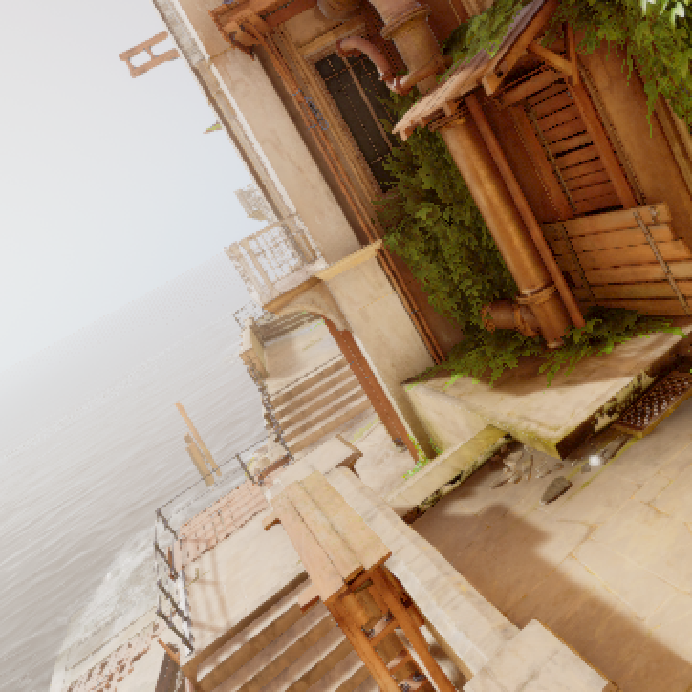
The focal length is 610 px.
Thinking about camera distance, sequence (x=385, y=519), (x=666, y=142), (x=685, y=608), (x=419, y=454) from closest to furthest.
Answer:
1. (x=685, y=608)
2. (x=385, y=519)
3. (x=666, y=142)
4. (x=419, y=454)

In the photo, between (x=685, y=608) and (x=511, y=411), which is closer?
(x=685, y=608)

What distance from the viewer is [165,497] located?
146ft

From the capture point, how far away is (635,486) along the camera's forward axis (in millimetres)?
5746

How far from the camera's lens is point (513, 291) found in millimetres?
9503

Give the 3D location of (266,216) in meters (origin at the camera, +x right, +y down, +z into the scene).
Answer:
(-3.06, -5.27, 24.46)

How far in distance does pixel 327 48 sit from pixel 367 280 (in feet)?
13.0

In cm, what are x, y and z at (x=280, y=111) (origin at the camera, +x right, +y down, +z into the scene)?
(-105, -390, 987)

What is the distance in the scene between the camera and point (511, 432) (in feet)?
25.0

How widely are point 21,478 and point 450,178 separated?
83.5 m

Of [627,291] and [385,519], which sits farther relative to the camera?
[627,291]

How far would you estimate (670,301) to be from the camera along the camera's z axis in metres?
7.56

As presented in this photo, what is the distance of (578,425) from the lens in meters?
6.78

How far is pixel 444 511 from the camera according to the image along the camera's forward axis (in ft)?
23.6

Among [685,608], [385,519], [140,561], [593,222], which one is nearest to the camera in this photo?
[685,608]

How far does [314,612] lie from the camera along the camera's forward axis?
11504 millimetres

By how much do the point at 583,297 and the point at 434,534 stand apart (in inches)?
170

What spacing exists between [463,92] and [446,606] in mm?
4995

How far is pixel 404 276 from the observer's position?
10.5 meters

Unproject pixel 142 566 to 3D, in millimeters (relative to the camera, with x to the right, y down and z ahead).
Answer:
(-10218, 11087, 34580)

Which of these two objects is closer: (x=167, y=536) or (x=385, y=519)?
(x=385, y=519)

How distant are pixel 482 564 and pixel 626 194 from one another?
4.75 m

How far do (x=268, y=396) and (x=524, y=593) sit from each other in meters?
14.5
